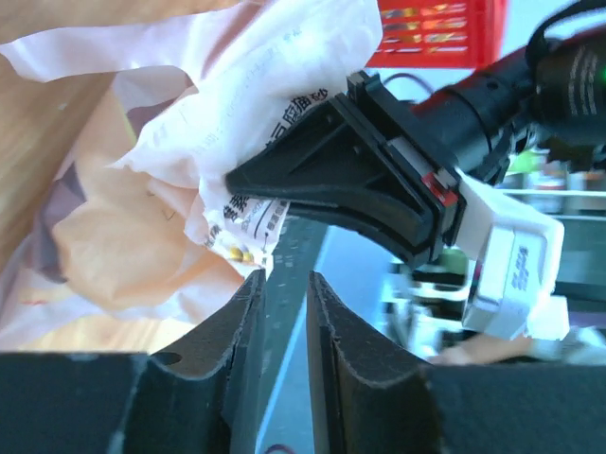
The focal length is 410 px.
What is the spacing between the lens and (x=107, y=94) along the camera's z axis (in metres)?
0.247

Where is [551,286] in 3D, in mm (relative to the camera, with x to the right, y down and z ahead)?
(104, 25, 173)

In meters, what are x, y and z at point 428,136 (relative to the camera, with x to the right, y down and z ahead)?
(0.063, -0.046, 0.209)

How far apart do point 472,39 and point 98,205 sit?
43.1cm

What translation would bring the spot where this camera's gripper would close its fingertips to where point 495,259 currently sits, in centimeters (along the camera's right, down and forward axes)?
(8.9, -0.5, 2.9)

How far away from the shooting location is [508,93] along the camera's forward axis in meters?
0.226

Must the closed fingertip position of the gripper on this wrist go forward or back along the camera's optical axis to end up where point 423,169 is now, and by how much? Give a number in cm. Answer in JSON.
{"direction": "forward", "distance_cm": 5.7}

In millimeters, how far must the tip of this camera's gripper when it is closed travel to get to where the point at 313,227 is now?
472

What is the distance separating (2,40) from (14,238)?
0.395 ft

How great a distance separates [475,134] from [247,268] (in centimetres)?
14.3

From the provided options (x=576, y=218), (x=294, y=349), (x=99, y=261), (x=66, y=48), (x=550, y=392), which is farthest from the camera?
(x=576, y=218)

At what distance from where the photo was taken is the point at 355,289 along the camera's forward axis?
0.811 meters

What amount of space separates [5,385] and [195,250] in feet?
0.668

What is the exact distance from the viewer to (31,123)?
0.256 m

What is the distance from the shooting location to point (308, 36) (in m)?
0.231

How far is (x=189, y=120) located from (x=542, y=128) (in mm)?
186

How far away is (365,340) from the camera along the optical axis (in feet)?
0.300

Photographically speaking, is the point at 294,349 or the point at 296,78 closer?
the point at 296,78

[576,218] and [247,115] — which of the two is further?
[576,218]

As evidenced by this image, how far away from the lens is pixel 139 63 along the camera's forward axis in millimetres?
168

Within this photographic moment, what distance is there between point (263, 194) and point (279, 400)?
40.6 cm

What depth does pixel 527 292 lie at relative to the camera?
17.2 cm

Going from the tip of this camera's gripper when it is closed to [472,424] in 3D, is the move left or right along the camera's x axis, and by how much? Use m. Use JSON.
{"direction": "right", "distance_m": 0.022}

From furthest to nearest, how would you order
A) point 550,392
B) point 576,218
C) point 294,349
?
point 576,218 > point 294,349 > point 550,392

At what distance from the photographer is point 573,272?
4314 millimetres

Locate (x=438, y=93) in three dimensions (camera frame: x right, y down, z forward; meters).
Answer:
(0.077, -0.077, 0.237)

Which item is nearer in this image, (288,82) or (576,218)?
(288,82)
